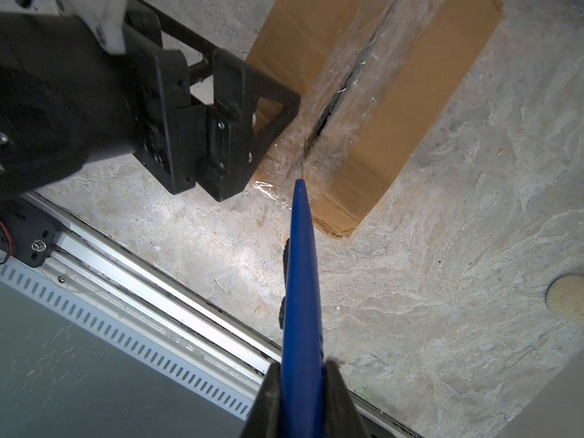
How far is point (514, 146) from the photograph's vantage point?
1.098ft

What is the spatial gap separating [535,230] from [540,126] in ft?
0.45

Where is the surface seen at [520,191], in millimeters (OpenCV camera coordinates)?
(324, -36, 344)

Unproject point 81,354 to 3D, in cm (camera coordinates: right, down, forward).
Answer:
(-31.7, 19.1, 36.6)

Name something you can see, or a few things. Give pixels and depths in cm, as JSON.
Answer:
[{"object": "slim blue plastic cutter", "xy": [302, 265], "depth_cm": 9.4}]

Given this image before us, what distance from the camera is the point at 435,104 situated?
17.6 centimetres

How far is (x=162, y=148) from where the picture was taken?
0.12 meters

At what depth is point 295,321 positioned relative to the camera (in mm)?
79

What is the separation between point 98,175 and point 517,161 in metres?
0.56

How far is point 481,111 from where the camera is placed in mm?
327

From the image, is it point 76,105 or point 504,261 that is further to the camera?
point 504,261

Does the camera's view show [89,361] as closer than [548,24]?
No

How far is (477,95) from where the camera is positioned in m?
0.32

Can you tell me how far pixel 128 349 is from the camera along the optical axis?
367 millimetres

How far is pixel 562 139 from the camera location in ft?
1.10

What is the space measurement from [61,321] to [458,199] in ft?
1.95

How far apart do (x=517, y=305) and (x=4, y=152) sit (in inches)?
22.03

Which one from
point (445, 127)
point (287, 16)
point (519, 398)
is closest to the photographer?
point (287, 16)
